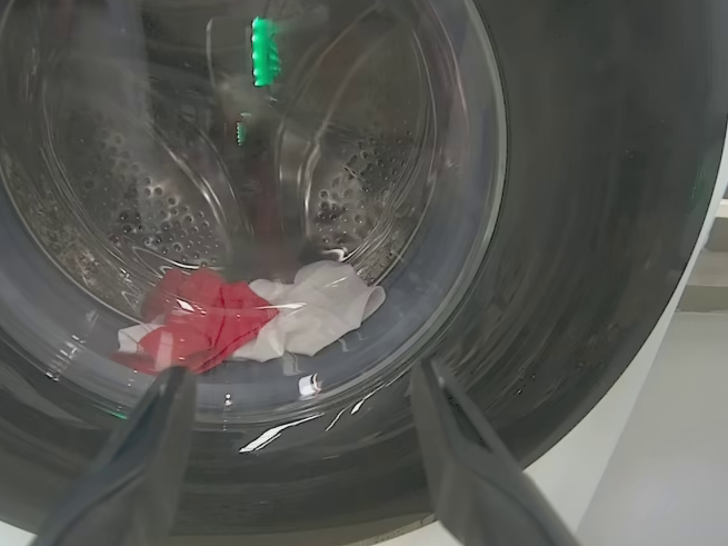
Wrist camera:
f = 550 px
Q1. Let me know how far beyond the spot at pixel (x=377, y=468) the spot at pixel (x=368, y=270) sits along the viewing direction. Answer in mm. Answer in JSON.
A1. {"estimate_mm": 74}

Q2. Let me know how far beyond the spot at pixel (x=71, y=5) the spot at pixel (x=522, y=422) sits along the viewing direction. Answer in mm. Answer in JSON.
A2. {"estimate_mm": 50}

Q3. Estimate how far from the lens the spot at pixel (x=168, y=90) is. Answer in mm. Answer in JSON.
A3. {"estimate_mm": 321}

